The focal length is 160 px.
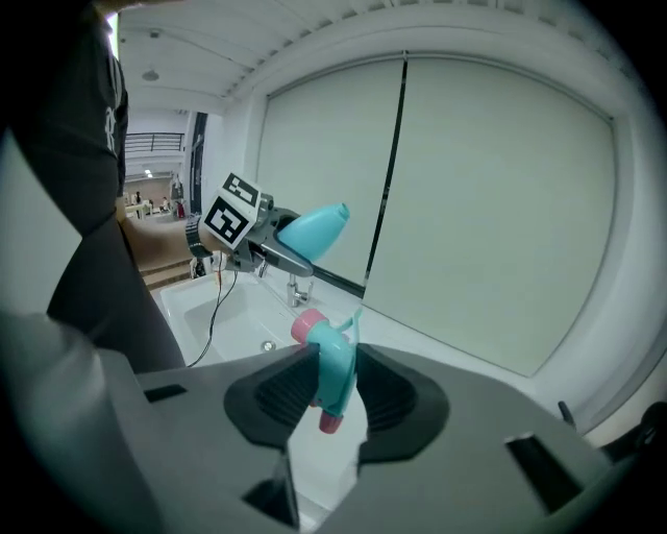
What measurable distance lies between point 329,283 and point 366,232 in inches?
26.89

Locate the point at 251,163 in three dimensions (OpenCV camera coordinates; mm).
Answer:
(-1169, -1406, 1745)

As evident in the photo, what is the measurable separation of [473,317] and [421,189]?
39.58 inches

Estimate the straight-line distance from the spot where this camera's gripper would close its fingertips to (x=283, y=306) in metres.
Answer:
0.634

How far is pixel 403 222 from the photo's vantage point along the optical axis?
1.073m

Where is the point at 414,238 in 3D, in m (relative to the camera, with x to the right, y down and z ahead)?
(0.551, -0.206, 1.059)

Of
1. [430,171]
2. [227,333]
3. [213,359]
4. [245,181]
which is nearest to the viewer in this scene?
[245,181]

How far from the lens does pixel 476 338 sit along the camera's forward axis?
918mm

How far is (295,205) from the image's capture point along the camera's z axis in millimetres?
1642

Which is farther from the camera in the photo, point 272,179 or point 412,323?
point 272,179

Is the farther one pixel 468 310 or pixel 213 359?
pixel 468 310

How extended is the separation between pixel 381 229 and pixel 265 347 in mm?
1084

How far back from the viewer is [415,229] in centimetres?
104.2

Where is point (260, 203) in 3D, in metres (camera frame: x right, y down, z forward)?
(-0.123, -0.100, 0.224)

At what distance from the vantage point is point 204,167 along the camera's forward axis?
8.272ft

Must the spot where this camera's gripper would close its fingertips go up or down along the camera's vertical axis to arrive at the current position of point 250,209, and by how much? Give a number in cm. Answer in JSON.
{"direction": "up", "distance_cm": 13.1}

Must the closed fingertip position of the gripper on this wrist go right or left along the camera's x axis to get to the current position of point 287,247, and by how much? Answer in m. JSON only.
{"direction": "left", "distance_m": 0.074}

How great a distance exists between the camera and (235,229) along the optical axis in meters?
0.190

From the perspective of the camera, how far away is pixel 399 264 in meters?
1.167

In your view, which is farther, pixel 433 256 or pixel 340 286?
pixel 340 286

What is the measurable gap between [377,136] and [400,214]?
0.651m

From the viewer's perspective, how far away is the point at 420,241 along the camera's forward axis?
1.039 metres

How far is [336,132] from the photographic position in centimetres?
115.0

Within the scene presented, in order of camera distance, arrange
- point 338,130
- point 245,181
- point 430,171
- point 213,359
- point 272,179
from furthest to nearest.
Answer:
point 272,179, point 338,130, point 430,171, point 213,359, point 245,181

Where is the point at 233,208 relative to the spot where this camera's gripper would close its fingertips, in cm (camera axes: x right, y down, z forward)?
(-12.5, -12.8, 6.5)

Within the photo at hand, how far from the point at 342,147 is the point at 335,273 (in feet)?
3.896

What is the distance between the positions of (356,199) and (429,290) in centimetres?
92.9
